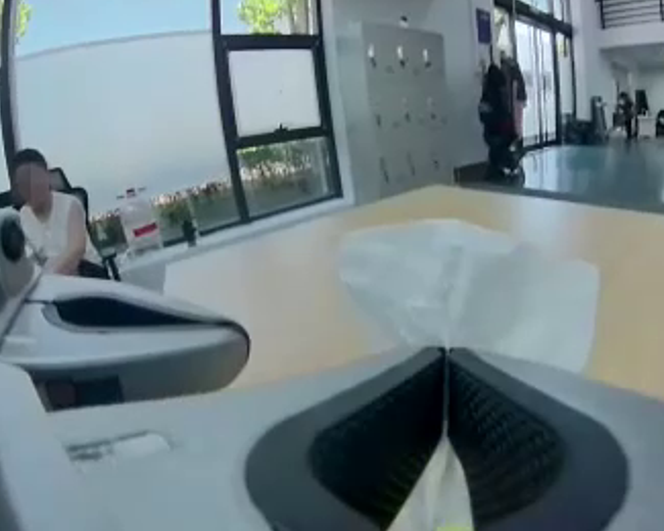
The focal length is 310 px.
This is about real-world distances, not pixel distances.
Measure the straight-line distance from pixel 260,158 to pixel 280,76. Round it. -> 0.7 m
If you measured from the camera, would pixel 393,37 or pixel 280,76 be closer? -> Pixel 393,37
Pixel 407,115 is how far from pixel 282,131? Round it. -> 1.1 m
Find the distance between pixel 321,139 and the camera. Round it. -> 2.8 m
